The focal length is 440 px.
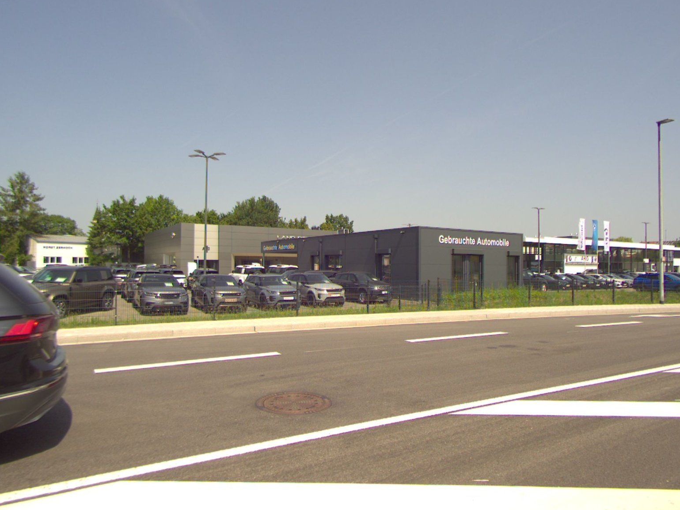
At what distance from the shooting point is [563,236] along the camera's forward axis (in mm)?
74643

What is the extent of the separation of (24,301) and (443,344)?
6928 mm

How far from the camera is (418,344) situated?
27.7 feet

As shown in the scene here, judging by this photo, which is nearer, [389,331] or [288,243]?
[389,331]

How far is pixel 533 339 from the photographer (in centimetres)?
919

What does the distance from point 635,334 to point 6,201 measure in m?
90.6

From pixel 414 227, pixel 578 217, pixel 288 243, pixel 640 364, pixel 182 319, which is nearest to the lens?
pixel 182 319

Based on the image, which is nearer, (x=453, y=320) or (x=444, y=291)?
(x=453, y=320)

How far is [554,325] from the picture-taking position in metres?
11.7

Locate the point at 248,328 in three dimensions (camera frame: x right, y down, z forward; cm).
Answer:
(-231, 177, 1079)

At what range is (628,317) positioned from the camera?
1443 cm

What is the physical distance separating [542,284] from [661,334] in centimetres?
2585

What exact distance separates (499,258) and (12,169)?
83977 mm

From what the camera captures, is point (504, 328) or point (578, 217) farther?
point (578, 217)

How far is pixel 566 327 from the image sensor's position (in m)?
11.2

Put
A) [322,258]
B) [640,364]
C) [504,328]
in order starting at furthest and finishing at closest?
1. [322,258]
2. [504,328]
3. [640,364]

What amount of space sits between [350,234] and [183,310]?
2695 centimetres

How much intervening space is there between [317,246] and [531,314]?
20.9 metres

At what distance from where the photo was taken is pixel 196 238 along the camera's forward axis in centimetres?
4981

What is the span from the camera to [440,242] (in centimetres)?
2641

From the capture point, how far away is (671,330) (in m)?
10.9

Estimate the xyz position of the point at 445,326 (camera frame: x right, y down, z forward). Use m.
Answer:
(2.71, 1.77, 11.43)

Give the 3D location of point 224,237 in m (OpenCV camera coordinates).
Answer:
(-13.83, -2.03, 51.37)
